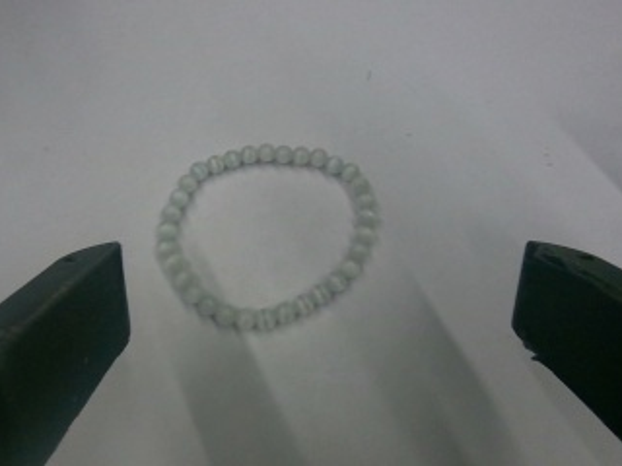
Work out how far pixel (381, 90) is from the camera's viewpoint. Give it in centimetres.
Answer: 15.2 centimetres
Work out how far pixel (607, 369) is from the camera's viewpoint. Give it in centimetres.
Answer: 7.5 centimetres
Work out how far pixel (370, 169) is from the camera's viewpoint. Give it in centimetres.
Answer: 14.0 centimetres
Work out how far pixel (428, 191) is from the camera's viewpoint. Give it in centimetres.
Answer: 13.6 centimetres
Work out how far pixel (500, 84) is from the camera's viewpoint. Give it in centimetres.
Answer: 15.2 centimetres
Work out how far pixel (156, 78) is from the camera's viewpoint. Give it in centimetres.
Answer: 15.5 centimetres
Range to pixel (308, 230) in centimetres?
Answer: 13.2 centimetres
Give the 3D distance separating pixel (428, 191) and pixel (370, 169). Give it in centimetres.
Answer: 2.0 centimetres
